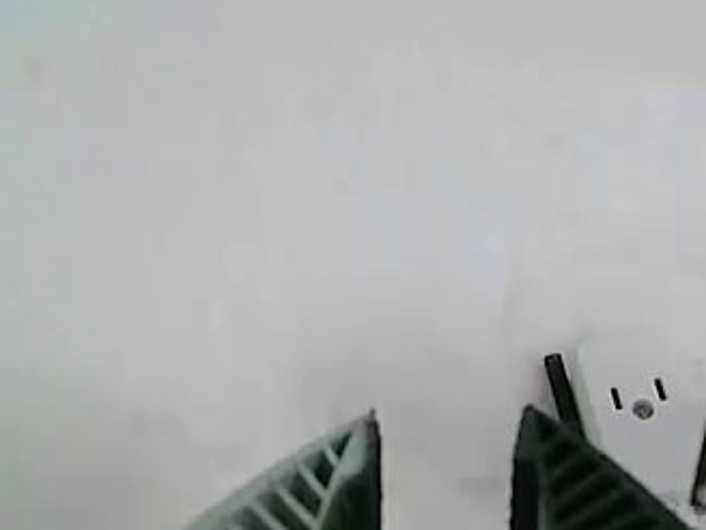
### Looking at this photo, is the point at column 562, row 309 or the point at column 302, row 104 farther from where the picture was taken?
The point at column 302, row 104 is more distant.

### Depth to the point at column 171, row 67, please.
Looks like 32.1 cm.

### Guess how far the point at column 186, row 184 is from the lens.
Depth: 29.9 cm.

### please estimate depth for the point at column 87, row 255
It's 29.3 cm away.

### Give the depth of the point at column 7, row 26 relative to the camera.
That's 34.3 cm.

